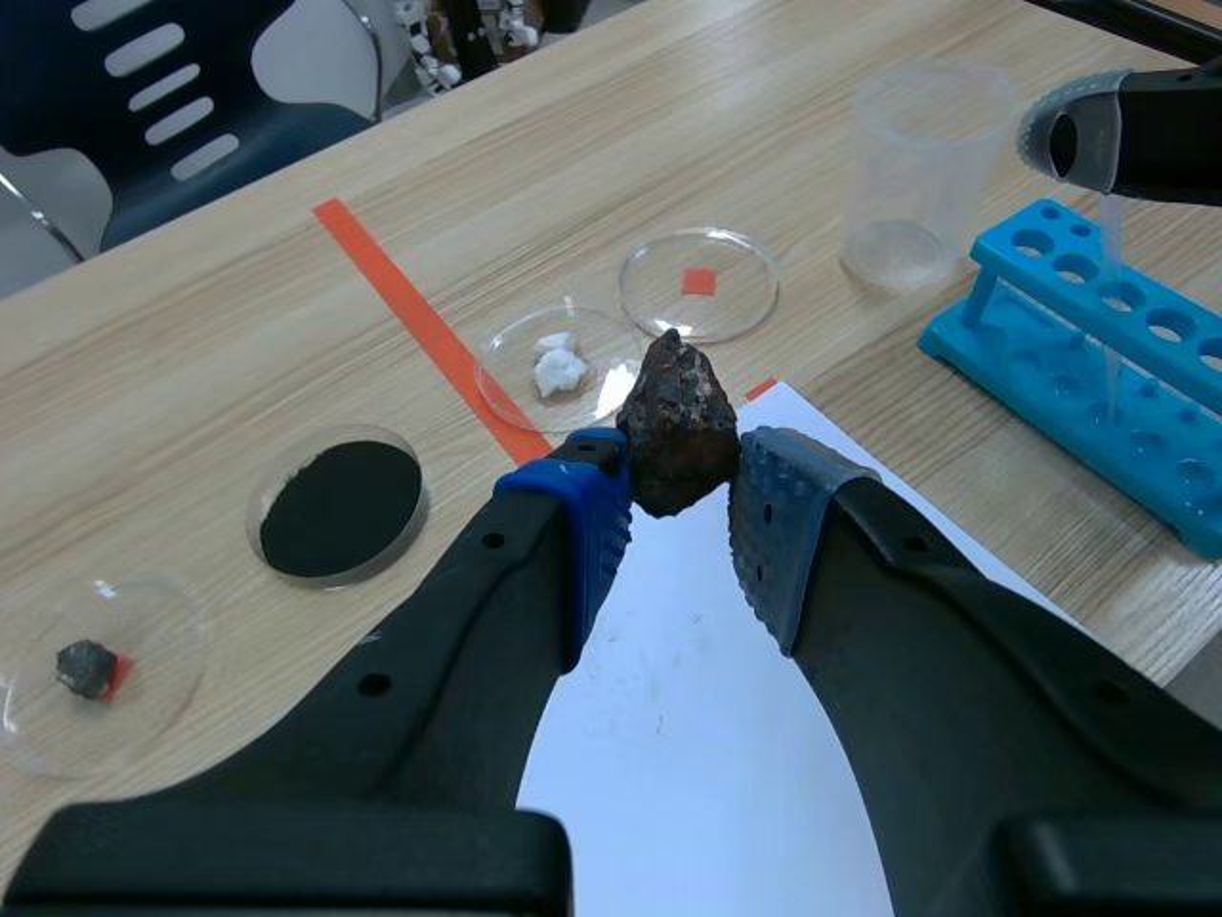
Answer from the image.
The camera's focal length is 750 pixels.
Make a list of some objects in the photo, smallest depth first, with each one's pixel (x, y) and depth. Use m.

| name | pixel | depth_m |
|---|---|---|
| white paper sheet | [686, 765] | 0.288 |
| clear petri dish | [157, 637] | 0.337 |
| blue test tube rack | [1121, 371] | 0.354 |
| clear petri dish | [338, 507] | 0.365 |
| black powder | [348, 505] | 0.365 |
| white chunk | [560, 369] | 0.390 |
| clear plastic cup | [932, 134] | 0.396 |
| white chunk | [564, 341] | 0.404 |
| clear petri dish | [611, 352] | 0.412 |
| clear petri dish | [705, 283] | 0.435 |
| dark blue chair | [56, 88] | 0.899 |

